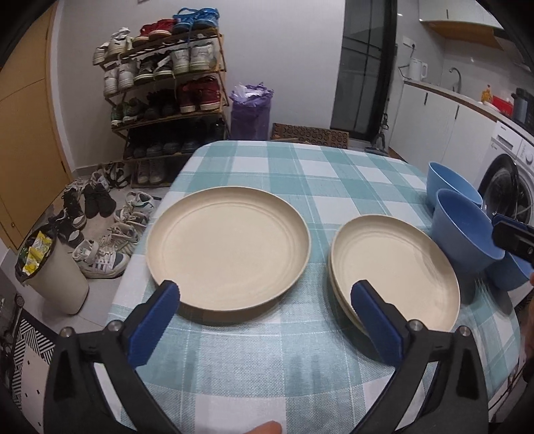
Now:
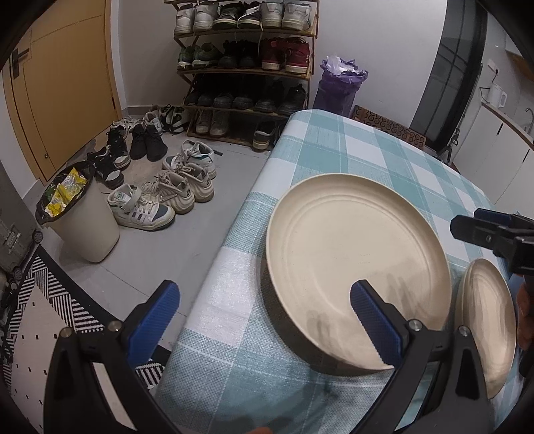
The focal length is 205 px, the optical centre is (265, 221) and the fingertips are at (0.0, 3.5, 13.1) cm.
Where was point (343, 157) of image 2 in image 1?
[226, 175]
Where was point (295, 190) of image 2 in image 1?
[171, 209]
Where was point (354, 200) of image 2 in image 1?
[223, 205]
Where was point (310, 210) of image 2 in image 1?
[183, 220]
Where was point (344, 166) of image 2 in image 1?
[225, 182]
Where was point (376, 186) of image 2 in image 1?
[242, 189]
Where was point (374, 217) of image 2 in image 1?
[239, 213]
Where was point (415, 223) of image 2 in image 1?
[279, 208]
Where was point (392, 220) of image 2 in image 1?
[257, 211]
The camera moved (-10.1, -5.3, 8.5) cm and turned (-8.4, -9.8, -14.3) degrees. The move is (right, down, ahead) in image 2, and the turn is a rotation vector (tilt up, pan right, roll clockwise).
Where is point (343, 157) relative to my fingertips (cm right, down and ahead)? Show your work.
Match in image 1: (226, 175)
Lens distortion: too large to triangulate
Depth by eye ≈ 29.4 cm
Right of the camera ≈ 12.3 cm
Down from the camera ≈ -10.0 cm
From the fingertips = (right, down, depth) − fingertips = (12.3, -10.0, 29.4) − (0.0, 3.5, 13.1) = (12.3, -13.5, 16.3) cm
Between the fingers? no
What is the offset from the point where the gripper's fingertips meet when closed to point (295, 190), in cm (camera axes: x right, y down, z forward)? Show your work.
Match in image 1: (171, 209)
Lens distortion: too large to triangulate
Depth by eye ≈ 19.3 cm
Right of the camera = (x − centre x) × depth ÷ focal length = (295 − 265) × 19.3 ÷ 205 = 2.8 cm
Down from the camera = (y − centre y) × depth ÷ focal length = (190 − 221) × 19.3 ÷ 205 = -2.9 cm
From the fingertips = (right, down, depth) − fingertips = (2.8, -2.9, 19.3) − (0.0, 3.5, 13.1) = (2.8, -6.4, 6.2) cm
Between the fingers? no
